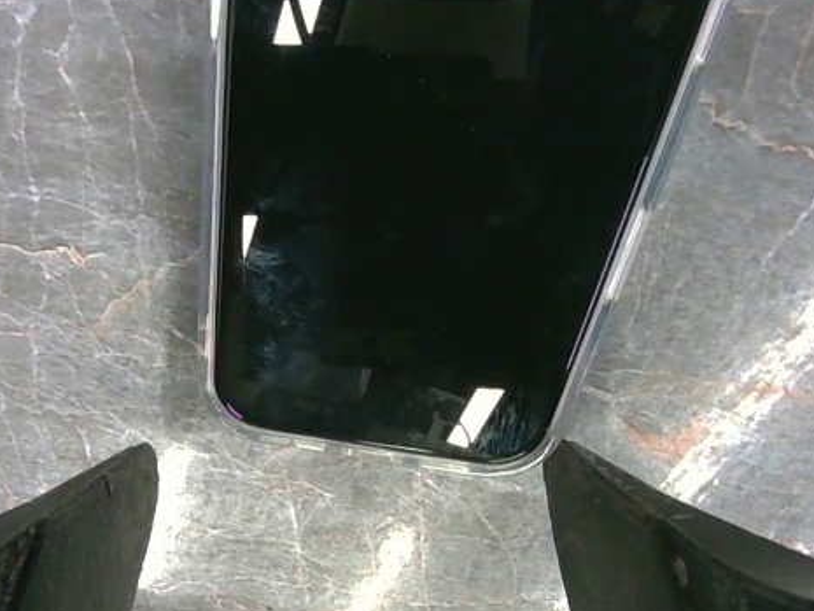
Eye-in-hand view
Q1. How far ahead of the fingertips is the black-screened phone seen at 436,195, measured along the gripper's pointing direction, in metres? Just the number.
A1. 0.02

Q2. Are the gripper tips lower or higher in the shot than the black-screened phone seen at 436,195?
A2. Lower

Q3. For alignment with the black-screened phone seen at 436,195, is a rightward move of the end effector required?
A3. Yes

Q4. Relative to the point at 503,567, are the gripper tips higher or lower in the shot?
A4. Higher

